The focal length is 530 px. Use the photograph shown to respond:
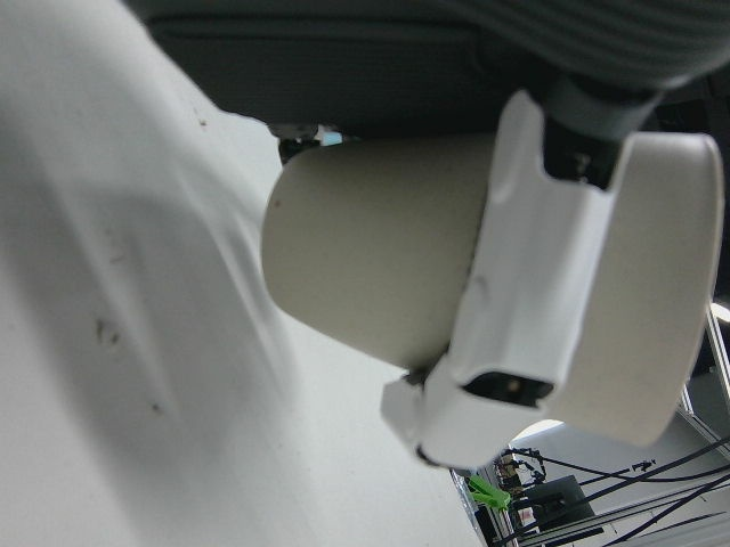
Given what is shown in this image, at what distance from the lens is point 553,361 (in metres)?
0.08

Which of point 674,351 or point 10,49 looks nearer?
point 674,351

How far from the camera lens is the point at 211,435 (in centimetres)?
15.2

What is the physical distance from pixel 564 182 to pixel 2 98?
0.401 feet

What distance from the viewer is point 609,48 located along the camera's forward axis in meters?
0.06

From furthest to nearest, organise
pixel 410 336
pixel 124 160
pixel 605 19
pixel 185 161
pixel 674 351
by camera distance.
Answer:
pixel 185 161
pixel 124 160
pixel 410 336
pixel 674 351
pixel 605 19

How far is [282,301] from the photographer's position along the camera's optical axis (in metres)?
0.13

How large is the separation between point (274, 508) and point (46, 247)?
0.11 metres

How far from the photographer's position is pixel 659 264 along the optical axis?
92mm

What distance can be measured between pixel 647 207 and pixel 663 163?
10 millimetres

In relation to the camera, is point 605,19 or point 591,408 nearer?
point 605,19

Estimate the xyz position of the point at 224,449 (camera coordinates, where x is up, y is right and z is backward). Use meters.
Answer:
(-0.053, -0.042, -0.156)

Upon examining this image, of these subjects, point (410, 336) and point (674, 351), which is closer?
point (674, 351)

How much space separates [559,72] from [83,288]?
110 mm

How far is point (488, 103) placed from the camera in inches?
3.68

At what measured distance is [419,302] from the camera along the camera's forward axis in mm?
109

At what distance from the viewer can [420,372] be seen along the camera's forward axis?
118 millimetres

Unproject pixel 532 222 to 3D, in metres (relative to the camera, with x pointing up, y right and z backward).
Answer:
(0.007, 0.024, -0.078)

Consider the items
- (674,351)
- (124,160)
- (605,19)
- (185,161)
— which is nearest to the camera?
(605,19)

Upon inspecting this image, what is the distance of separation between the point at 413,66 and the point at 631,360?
2.53 inches

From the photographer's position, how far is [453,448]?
10.2cm

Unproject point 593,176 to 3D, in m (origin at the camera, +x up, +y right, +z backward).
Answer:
(0.014, 0.033, -0.076)

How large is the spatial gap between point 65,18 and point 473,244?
0.14m
